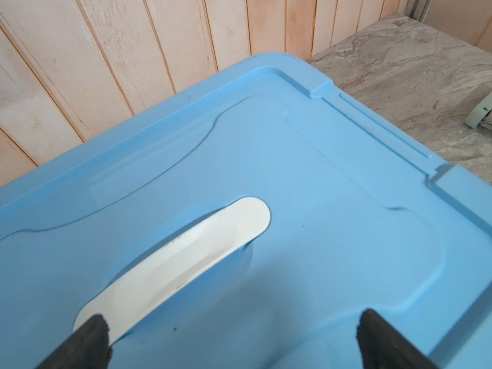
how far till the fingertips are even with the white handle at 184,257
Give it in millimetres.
roughly 50mm
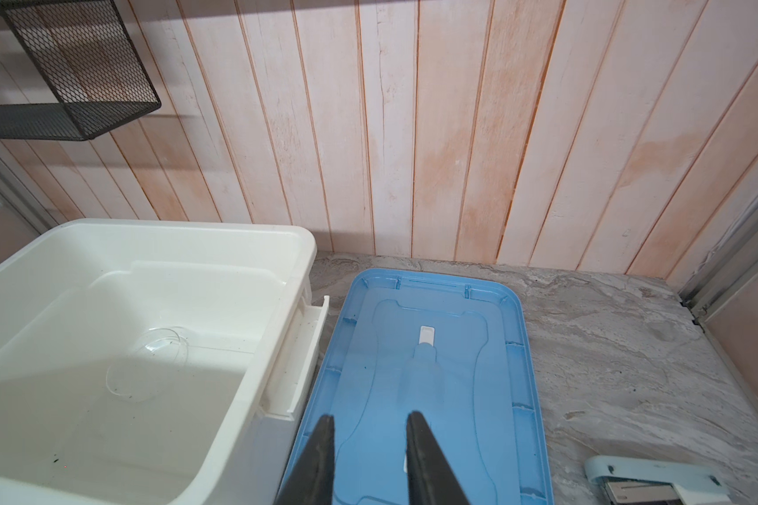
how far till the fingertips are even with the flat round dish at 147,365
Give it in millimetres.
roughly 240mm
